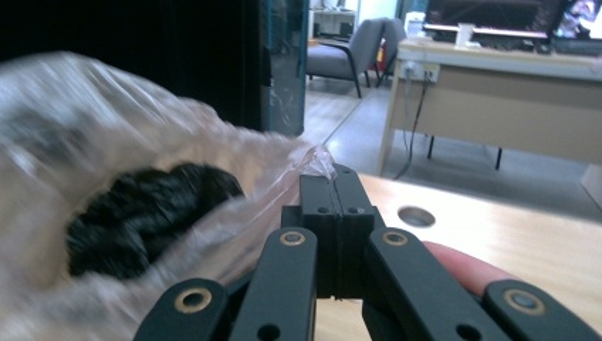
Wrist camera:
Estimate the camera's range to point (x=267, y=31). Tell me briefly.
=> Estimated at 4.7 feet.
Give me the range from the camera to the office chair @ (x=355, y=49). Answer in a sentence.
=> I'd say 10.1 feet.
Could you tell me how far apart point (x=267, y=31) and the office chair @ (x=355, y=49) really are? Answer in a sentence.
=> My estimate is 6.2 feet.
